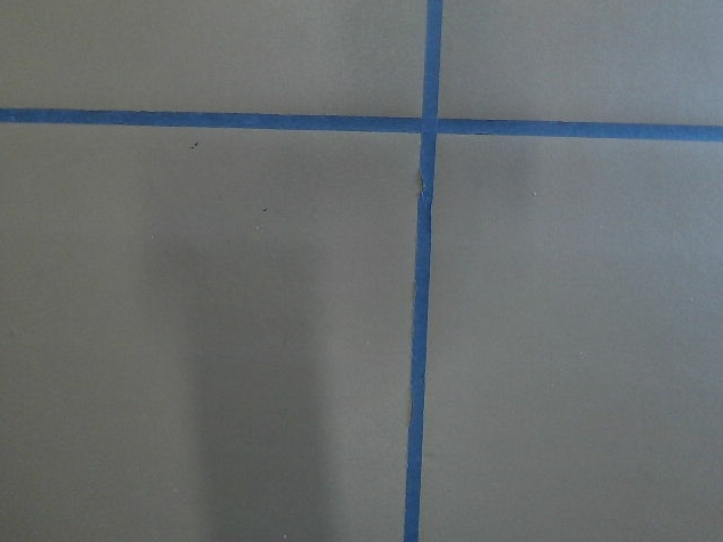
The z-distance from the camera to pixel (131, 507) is 38 cm.
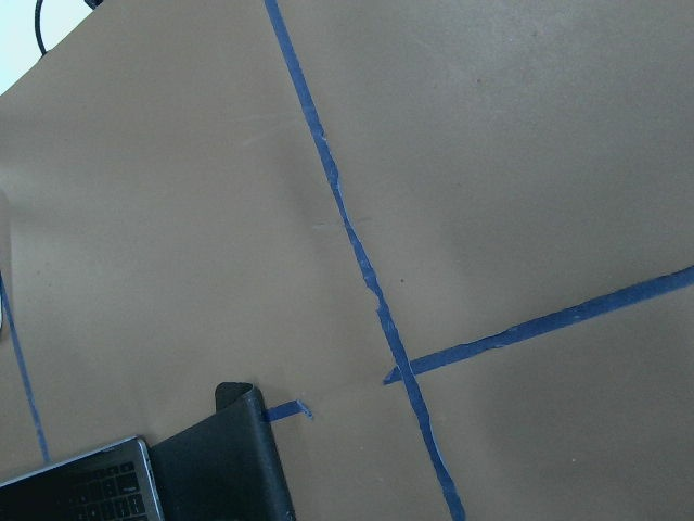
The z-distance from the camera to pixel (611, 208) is 29 cm.
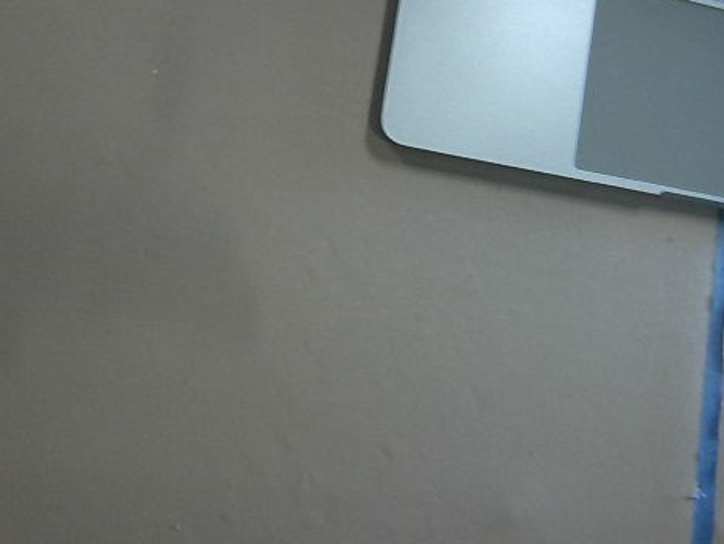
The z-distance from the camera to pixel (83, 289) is 28 cm.
